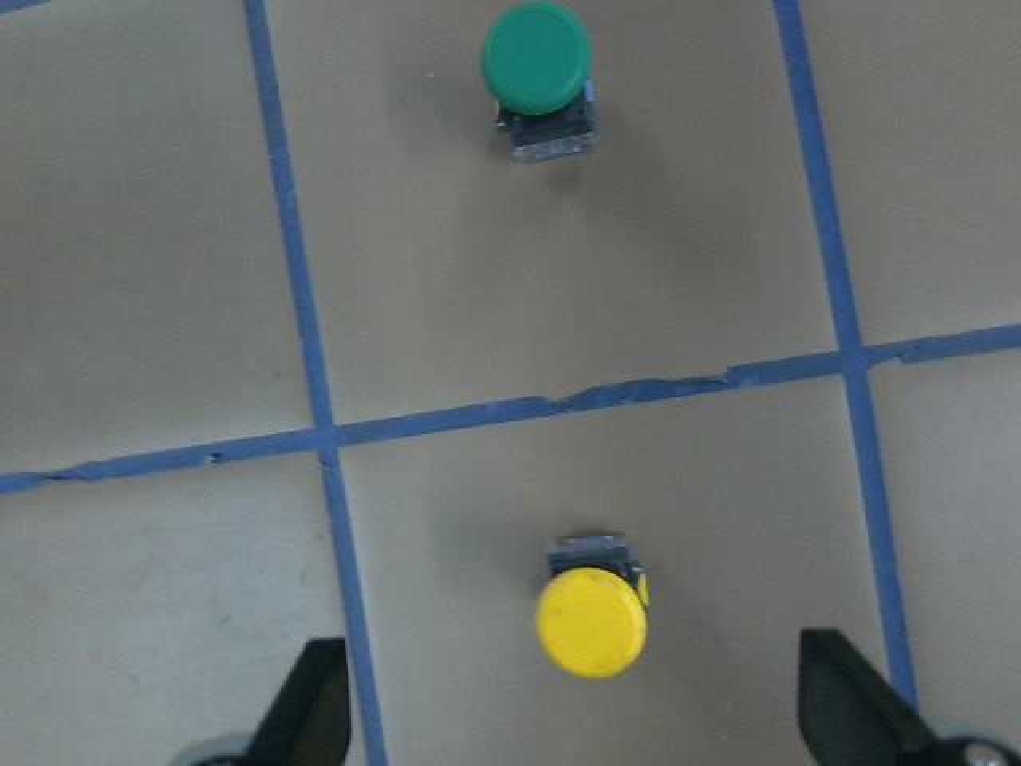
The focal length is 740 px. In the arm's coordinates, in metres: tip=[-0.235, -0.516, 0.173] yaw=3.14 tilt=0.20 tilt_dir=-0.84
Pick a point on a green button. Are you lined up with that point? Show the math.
Green button: pixel (536, 59)
Where the gripper would land: (596, 526)
Error right in the image ≈ -0.012 m
Error up in the image ≈ 0.171 m
Image right, in the arm's axes = (cos(yaw), sin(yaw)) = (cos(3.14), sin(3.14)) = (-1.000, 0.002)
Image up, in the arm's axes = (-sin(yaw), cos(yaw)) = (-0.002, -1.000)
Move = error right * image right + error up * image up = -0.012 * (-1.000, 0.002) + 0.171 * (-0.002, -1.000) = (0.012, -0.171) m
Goal = tip + move = (-0.235, -0.516) + (0.012, -0.171) = (-0.223, -0.687) m
Length of the move = sqrt(0.012^2 + (-0.171)^2) = 0.171 m
Lined up (within 0.02 m)? 0.171 >= 0.02, so no
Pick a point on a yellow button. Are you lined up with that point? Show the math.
Yellow button: pixel (591, 618)
Where the gripper would land: (596, 526)
Error right in the image ≈ 0.000 m
Error up in the image ≈ -0.019 m
Image right, in the arm's axes = (cos(yaw), sin(yaw)) = (cos(3.14), sin(3.14)) = (-1.000, 0.002)
Image up, in the arm's axes = (-sin(yaw), cos(yaw)) = (-0.002, -1.000)
Move = error right * image right + error up * image up = 0.000 * (-1.000, 0.002) + (-0.019) * (-0.002, -1.000) = (0.000, 0.019) m
Goal = tip + move = (-0.235, -0.516) + (0.000, 0.019) = (-0.235, -0.497) m
Length of the move = sqrt(0.000^2 + 0.019^2) = 0.019 m
Lined up (within 0.02 m)? 0.019 < 0.02, so yes
